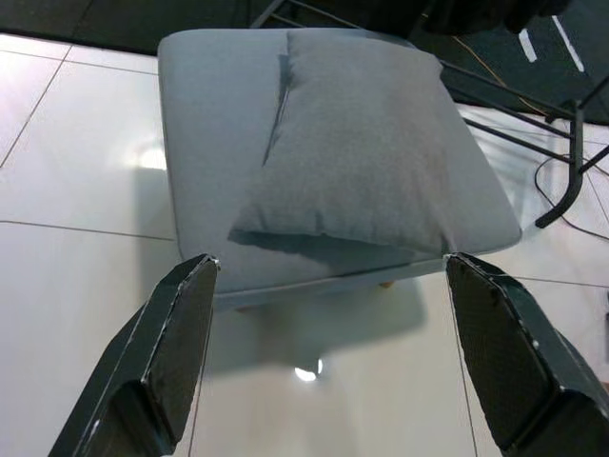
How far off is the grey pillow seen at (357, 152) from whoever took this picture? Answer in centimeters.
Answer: 46.4 cm
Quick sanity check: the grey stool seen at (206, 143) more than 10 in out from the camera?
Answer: yes
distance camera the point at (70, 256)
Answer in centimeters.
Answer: 80.1 cm
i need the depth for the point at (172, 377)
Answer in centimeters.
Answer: 7.7 cm
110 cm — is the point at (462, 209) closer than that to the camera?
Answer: yes
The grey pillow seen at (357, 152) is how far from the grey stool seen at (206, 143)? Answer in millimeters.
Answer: 231 mm
